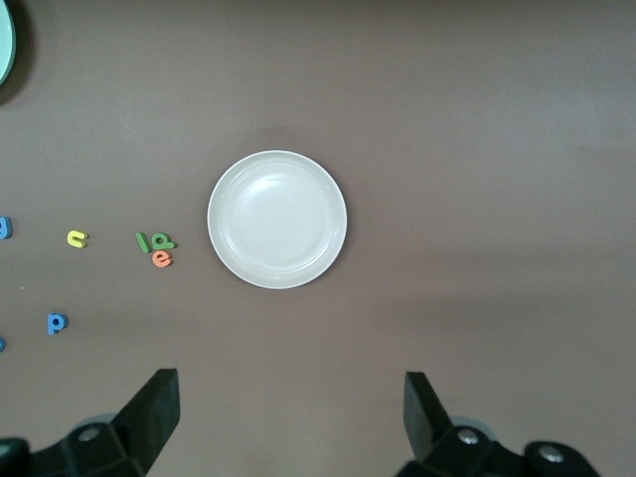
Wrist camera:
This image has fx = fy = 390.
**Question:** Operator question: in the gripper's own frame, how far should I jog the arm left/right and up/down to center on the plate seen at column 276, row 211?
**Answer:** 2.0 inches left, 2.2 inches up.

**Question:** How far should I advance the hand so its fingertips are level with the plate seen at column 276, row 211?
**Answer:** 16.3 inches.

